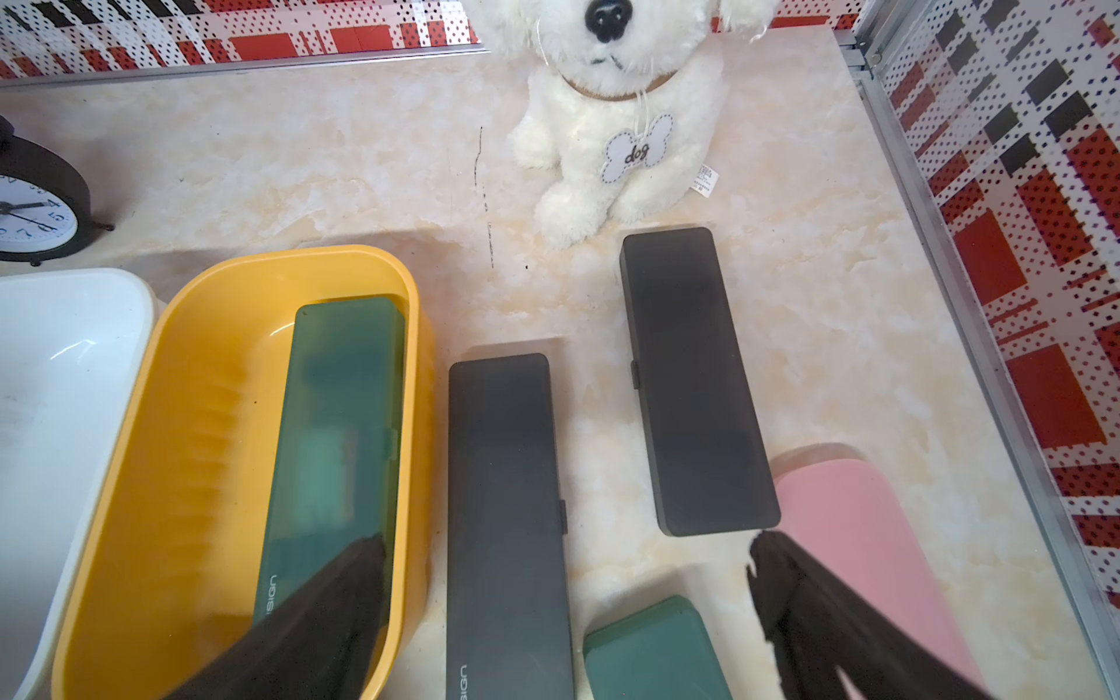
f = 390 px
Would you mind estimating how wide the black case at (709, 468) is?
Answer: 70 millimeters.
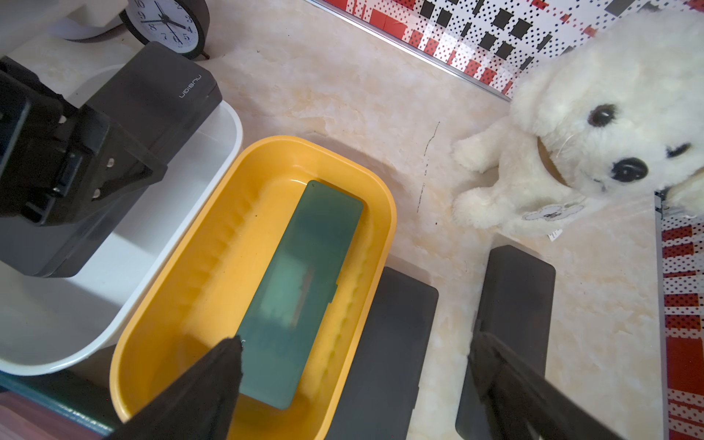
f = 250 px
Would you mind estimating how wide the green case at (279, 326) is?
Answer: 67 millimeters.
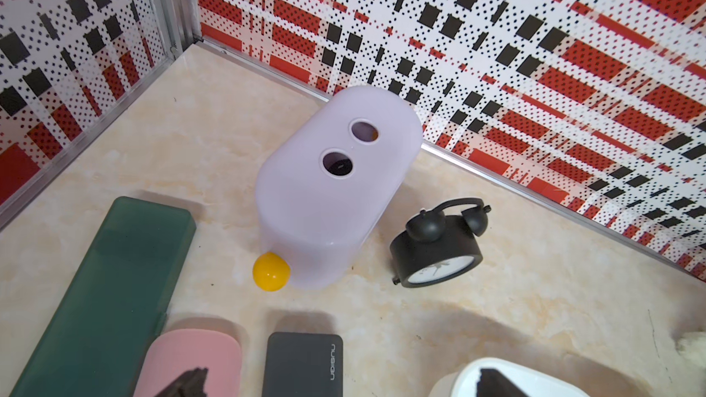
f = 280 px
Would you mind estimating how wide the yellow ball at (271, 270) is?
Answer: 30 millimeters.
